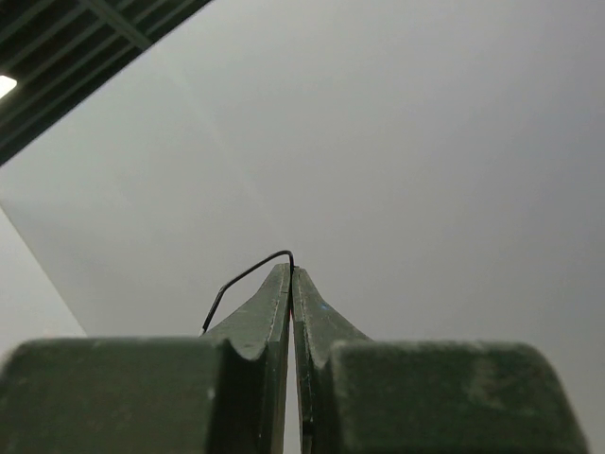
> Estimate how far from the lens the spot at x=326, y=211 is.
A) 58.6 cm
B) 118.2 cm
A) 58.6 cm
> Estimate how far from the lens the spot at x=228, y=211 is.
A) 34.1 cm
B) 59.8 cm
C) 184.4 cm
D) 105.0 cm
B) 59.8 cm
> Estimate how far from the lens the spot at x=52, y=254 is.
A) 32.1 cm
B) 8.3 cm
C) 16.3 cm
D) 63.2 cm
D) 63.2 cm
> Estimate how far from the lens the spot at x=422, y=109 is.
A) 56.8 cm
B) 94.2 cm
A) 56.8 cm
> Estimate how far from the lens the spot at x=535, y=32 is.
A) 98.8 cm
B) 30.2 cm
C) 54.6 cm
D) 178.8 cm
C) 54.6 cm
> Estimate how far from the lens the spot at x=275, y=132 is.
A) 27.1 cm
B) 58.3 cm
B) 58.3 cm
